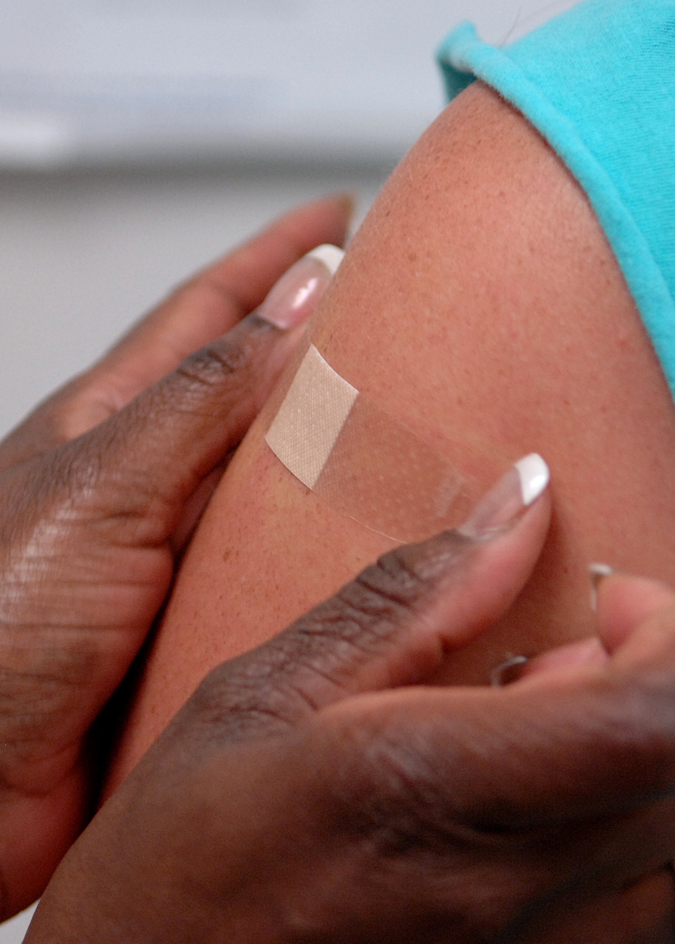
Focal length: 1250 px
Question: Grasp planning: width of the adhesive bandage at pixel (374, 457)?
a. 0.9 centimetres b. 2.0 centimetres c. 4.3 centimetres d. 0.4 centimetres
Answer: b

